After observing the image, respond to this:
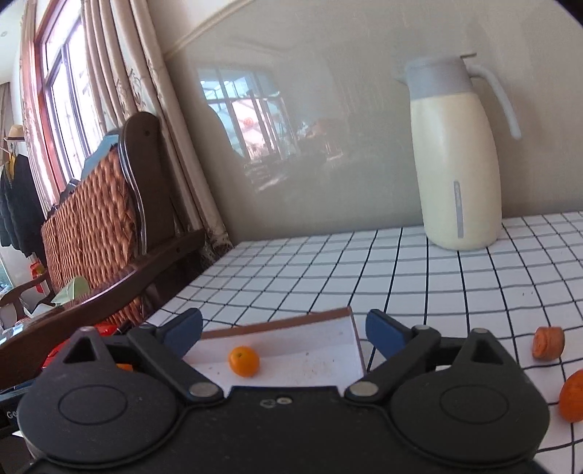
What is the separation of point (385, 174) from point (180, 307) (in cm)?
43.4

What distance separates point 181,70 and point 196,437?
0.743 meters

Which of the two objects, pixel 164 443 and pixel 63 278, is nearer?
pixel 164 443

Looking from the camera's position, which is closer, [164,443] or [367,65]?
[164,443]

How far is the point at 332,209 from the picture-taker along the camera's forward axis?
1.792 ft

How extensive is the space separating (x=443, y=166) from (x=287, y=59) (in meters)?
0.359

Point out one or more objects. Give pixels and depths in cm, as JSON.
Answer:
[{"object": "box", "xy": [297, 358], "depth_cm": 25.5}, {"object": "cream thermos jug", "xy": [454, 164], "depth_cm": 28.6}]

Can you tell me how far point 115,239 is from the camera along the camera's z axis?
1.955 feet

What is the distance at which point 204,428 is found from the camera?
0.145ft

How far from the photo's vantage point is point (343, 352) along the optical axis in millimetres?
244

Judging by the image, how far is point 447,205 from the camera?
12.26 inches

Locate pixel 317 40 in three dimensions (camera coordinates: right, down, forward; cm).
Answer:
(6.0, -38.5, 39.7)

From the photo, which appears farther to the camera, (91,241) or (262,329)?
(91,241)

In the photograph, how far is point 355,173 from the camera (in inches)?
19.32

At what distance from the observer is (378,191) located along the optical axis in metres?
0.484

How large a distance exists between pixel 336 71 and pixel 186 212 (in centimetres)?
48.2

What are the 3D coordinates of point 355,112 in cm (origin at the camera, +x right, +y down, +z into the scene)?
(12.7, -24.3, 43.8)

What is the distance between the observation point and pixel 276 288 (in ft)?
1.332
